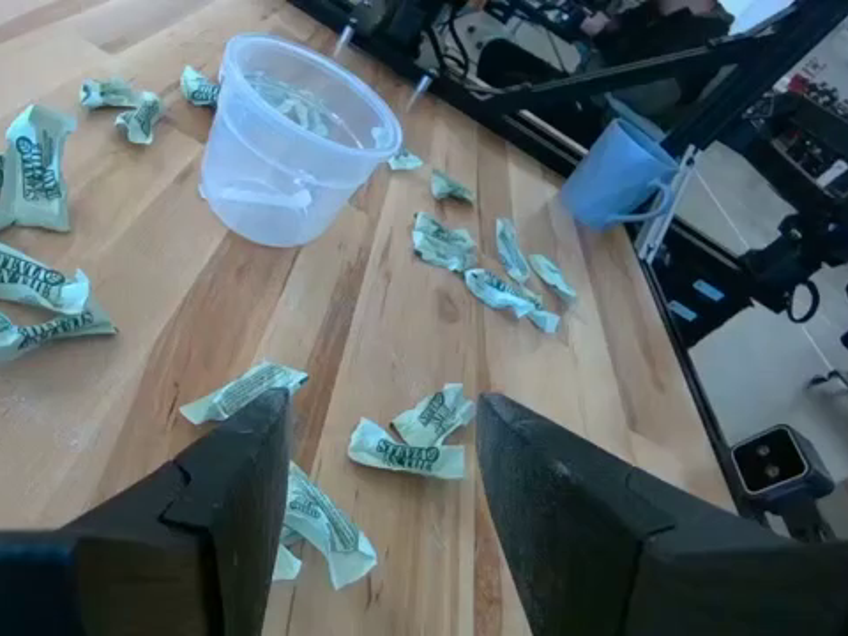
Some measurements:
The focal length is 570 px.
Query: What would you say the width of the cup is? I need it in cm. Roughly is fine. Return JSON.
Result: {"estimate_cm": 12}
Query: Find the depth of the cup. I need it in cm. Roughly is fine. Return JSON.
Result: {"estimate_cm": 28}
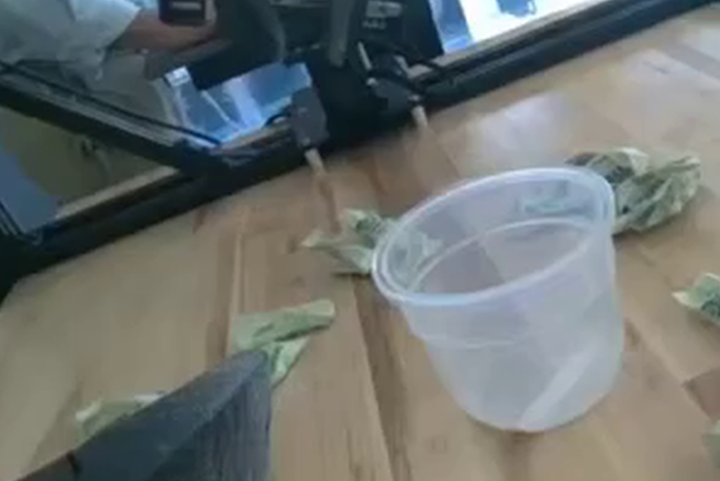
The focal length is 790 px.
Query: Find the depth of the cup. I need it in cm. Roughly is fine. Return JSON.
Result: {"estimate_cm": 29}
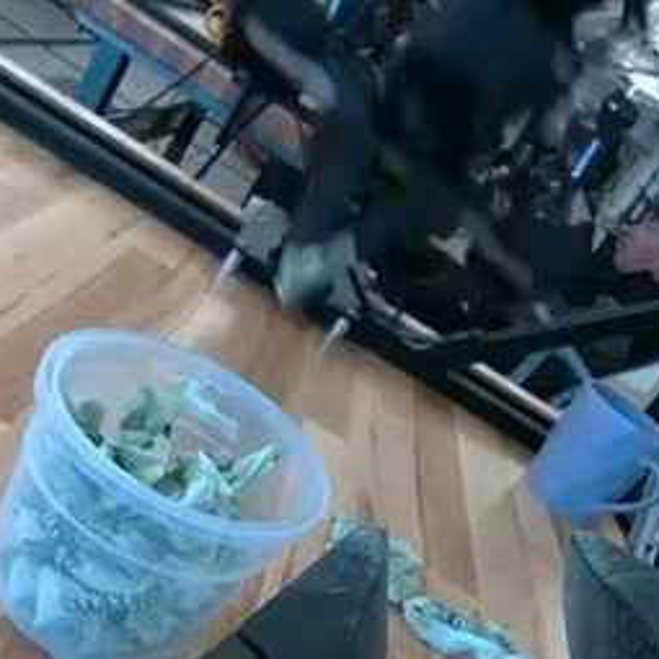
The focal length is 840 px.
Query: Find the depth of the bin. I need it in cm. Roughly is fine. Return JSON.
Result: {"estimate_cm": 25}
